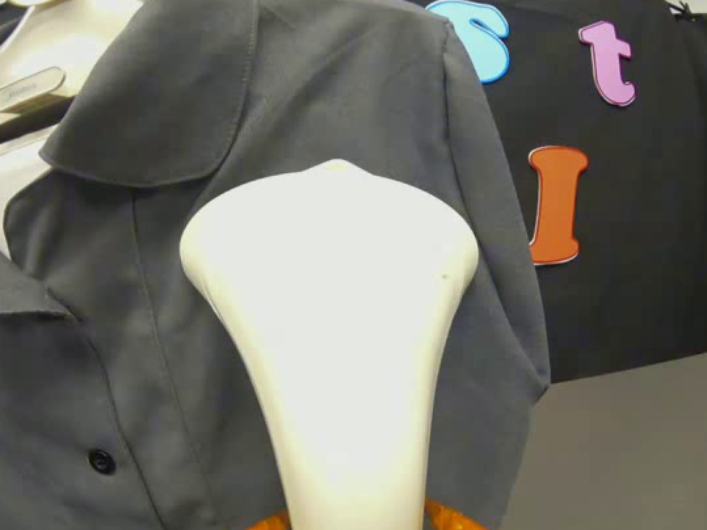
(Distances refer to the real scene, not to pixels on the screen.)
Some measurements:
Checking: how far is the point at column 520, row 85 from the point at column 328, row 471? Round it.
Around 101 cm.
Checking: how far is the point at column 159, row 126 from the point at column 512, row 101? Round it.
Around 89 cm.
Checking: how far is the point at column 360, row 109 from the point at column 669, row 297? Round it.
Around 135 cm.
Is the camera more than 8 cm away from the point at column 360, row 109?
Yes
